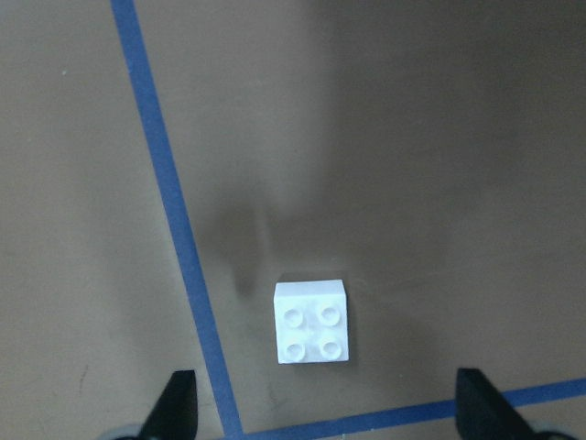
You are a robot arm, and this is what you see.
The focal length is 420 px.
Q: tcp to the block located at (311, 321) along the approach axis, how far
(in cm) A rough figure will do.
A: 3 cm
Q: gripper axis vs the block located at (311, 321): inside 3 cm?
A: yes
